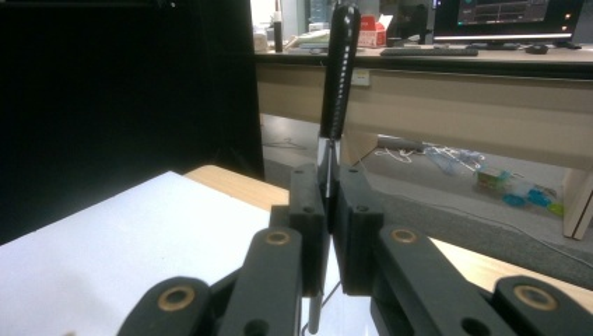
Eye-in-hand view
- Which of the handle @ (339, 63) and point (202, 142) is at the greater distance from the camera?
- point (202, 142)
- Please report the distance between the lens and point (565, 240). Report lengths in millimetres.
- 1321 millimetres
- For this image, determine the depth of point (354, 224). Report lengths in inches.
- 3.0 inches
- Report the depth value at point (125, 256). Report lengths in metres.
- 0.415 metres
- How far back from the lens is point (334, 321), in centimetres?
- 31.2 centimetres
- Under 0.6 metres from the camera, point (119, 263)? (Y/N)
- Y
